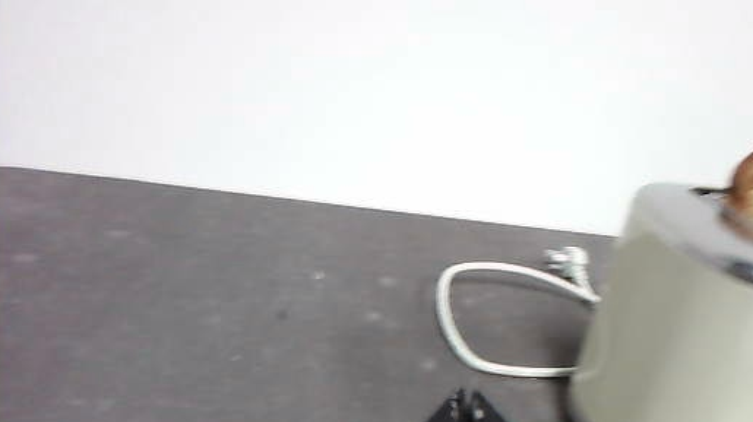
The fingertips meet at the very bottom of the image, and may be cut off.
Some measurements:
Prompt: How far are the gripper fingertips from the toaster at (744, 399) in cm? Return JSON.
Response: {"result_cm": 26.2}

